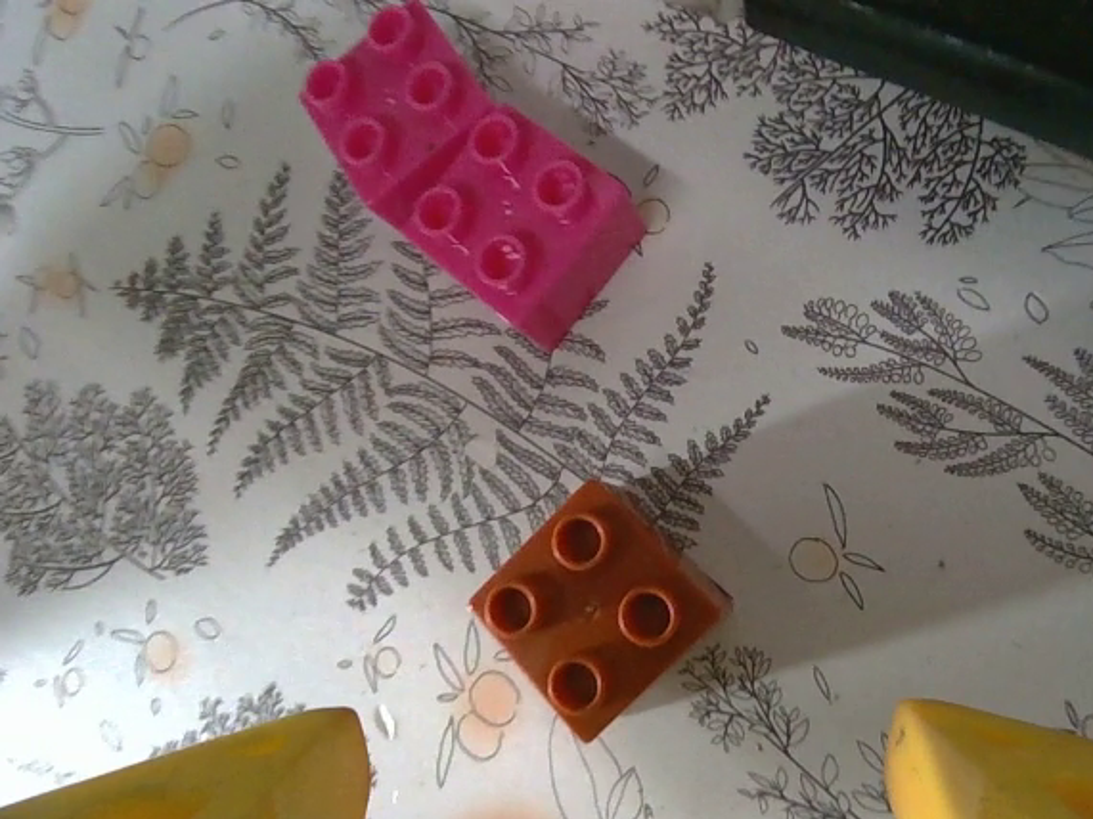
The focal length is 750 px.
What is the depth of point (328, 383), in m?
0.163
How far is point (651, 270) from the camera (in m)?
0.147
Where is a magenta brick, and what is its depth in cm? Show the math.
Position in the image: (385, 104)
Edges: (333, 151), (454, 51)
Size in the image = √((454 − 333)² + (151 − 51)²) = 157 px
True size ≈ 3.0 cm
Distance from the camera = focal length × true size / size in the image = 750 × 3.0 / 157 = 14.3 cm
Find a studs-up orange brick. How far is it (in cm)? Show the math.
Position in the image: (598, 603)
Edges: (527, 675), (664, 538)
Size in the image = √((664 − 527)² + (675 − 538)²) = 194 px
True size ≈ 3.2 cm
Distance from the camera = focal length × true size / size in the image = 750 × 3.2 / 194 = 12.4 cm
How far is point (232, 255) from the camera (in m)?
0.174
